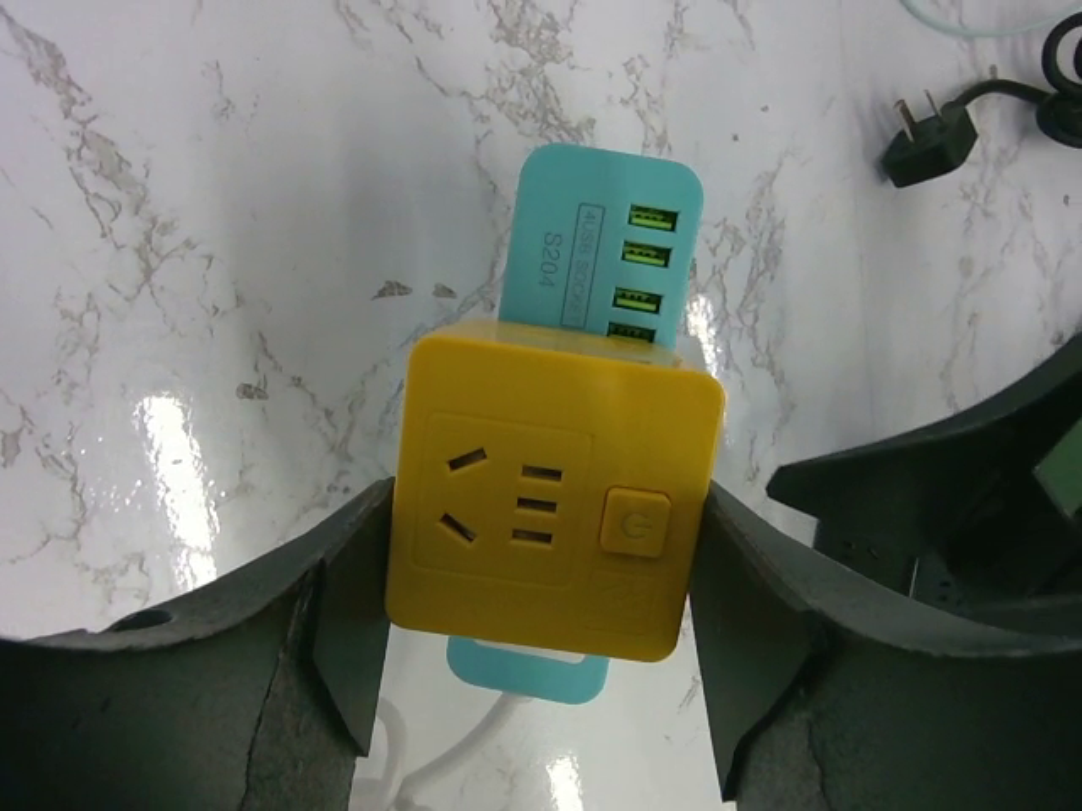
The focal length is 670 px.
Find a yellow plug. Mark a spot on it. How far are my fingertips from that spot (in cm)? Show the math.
Where the fingertips would meet: at (543, 491), depth ≈ 14.9 cm
Yellow plug: at (558, 451), depth ≈ 12.2 cm
Ahead = object depth − fingertip depth = 12.2 − 14.9 = -2.7 cm
Right of the fingertips ≈ 0.3 cm
Down from the fingertips ≈ -1.1 cm
Distance = √(ahead² + right² + down²) = √((-2.7)² + 0.3² + (-1.1)²) = 2.9 cm
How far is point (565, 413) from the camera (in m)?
0.120
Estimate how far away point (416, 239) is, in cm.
25.2
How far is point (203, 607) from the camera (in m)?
0.078
